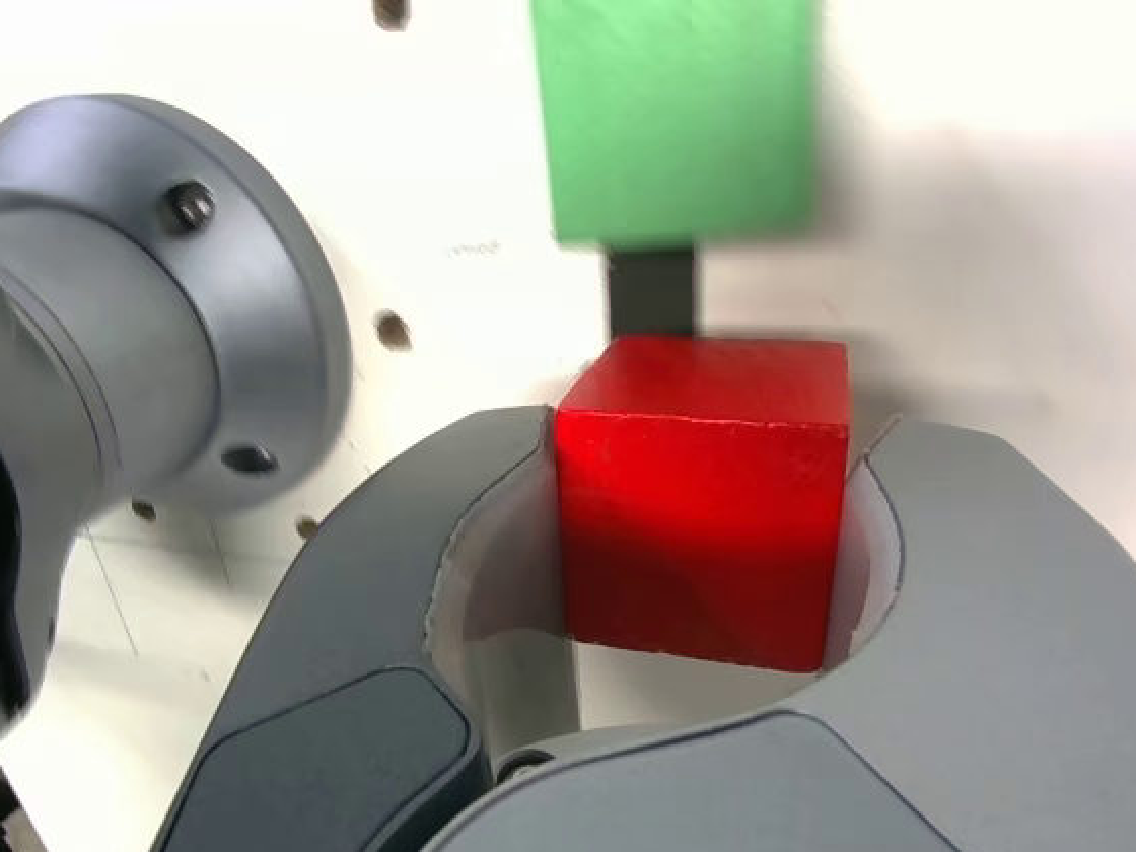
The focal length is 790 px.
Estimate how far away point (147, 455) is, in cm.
16.7
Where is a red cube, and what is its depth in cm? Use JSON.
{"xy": [704, 500], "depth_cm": 10.9}
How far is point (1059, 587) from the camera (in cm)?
7.3
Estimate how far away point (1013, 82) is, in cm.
13.3
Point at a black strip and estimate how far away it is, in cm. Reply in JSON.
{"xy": [654, 295], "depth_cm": 16.7}
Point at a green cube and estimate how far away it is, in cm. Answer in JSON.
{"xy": [674, 118], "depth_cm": 11.3}
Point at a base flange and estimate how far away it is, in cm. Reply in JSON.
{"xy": [157, 335], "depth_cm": 16.3}
